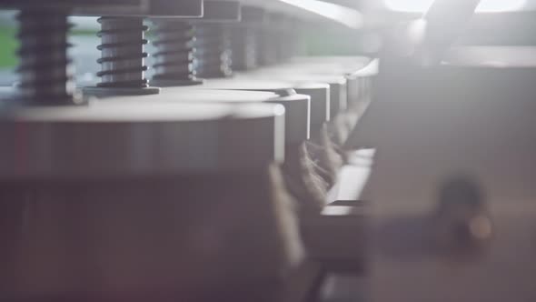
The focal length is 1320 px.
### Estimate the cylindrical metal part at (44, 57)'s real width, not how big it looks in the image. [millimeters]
It measures about 30 millimeters.

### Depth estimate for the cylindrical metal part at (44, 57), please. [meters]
Approximately 0.834 meters.

